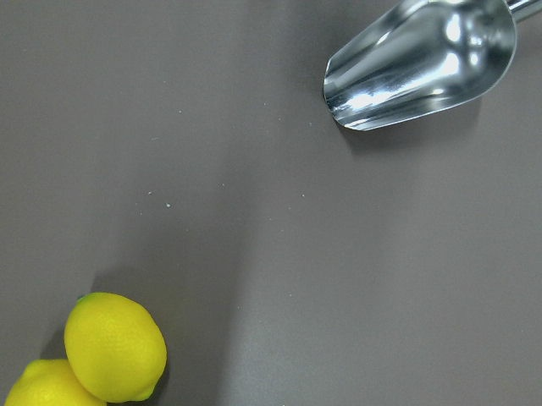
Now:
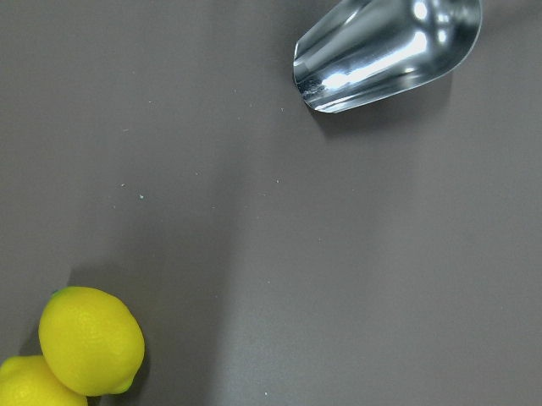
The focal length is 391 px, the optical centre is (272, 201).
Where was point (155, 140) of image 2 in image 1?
[183, 150]
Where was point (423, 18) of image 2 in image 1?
[456, 39]
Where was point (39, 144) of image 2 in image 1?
[68, 149]
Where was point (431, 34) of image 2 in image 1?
[463, 56]
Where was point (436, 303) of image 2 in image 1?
[456, 323]
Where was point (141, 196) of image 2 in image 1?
[168, 205]
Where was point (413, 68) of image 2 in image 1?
[443, 89]
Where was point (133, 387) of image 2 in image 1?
[154, 394]
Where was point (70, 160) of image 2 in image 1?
[99, 166]
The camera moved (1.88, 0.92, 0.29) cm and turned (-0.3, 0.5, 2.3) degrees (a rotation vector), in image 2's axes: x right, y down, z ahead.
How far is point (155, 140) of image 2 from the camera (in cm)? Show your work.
Same point in image 1: (183, 150)
Lens distortion: small
Without the rotation = (183, 150) rotated by (0.3, -0.5, -2.3) degrees = (177, 152)
Parallax in x = 177 − 155 = 22 px
Pixels from centre = 177 − 272 = -95 px
Depth = (focal length × move right − pixels from centre × move ahead) ÷ parallax = (391 × 1.88 − (-95) × 0.29) ÷ 22 = (735.08 − (-27.55)) ÷ 22 = 762.63 ÷ 22 = 34.7 cm
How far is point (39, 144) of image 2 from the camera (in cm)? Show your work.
Same point in image 1: (68, 149)
Lens distortion: small
Without the rotation = (68, 149) rotated by (0.3, -0.5, -2.3) degrees = (62, 155)
Parallax in x = 62 − 39 = 23 px
Pixels from centre = 62 − 272 = -210 px
Depth = (focal length × move right − pixels from centre × move ahead) ÷ parallax = (391 × 1.88 − (-210) × 0.29) ÷ 23 = (735.08 − (-60.9)) ÷ 23 = 795.98 ÷ 23 = 34.6 cm
